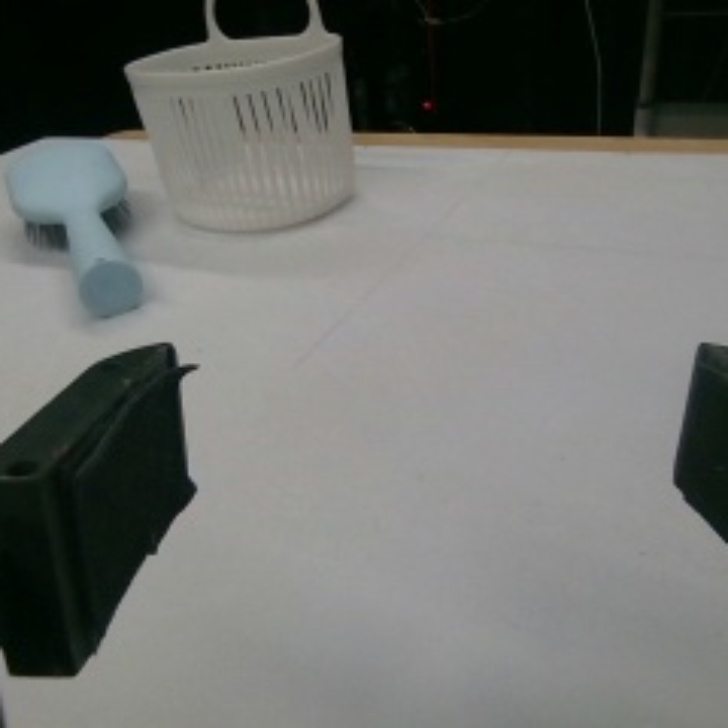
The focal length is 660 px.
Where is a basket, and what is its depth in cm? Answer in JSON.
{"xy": [238, 98], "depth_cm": 34.5}
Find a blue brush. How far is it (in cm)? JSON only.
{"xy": [68, 186], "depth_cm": 40.0}
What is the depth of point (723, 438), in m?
0.089
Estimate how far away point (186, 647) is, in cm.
16.8
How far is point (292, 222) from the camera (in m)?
0.392
